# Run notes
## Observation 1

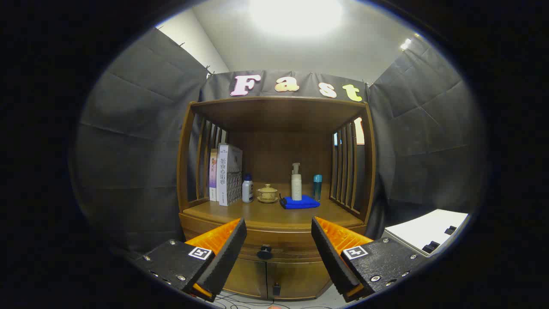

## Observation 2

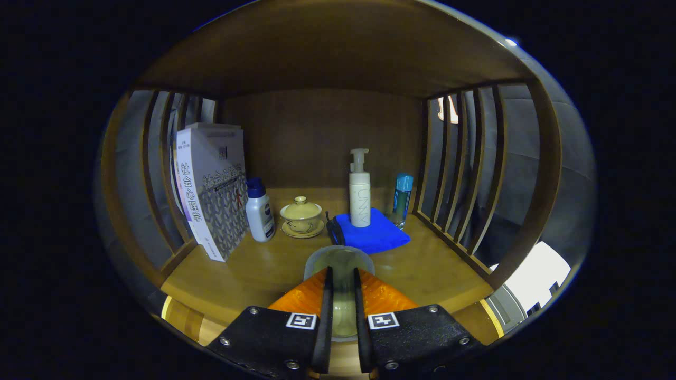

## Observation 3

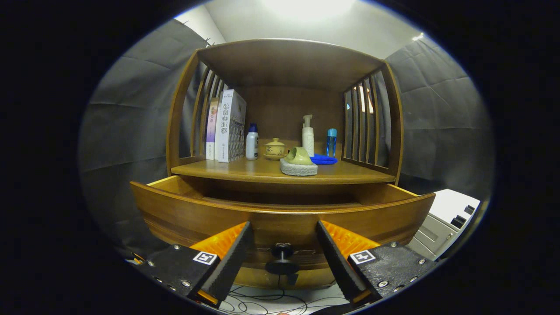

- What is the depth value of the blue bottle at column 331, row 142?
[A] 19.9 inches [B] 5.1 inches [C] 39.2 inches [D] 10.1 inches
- A
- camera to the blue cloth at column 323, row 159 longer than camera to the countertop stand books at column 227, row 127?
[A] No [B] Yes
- B
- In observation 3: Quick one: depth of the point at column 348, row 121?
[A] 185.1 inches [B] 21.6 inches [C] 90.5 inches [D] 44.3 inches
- B
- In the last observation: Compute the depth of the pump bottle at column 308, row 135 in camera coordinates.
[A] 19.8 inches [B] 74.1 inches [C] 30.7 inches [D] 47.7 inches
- A
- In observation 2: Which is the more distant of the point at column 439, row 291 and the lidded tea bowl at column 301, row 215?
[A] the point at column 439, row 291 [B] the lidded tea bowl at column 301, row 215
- B
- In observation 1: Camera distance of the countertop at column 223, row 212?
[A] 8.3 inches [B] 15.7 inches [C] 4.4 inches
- B
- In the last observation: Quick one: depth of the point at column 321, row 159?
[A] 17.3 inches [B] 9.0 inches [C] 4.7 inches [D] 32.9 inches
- A
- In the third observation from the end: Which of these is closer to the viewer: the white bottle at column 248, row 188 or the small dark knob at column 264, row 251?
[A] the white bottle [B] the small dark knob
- B
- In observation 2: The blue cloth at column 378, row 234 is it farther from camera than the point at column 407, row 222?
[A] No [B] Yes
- A
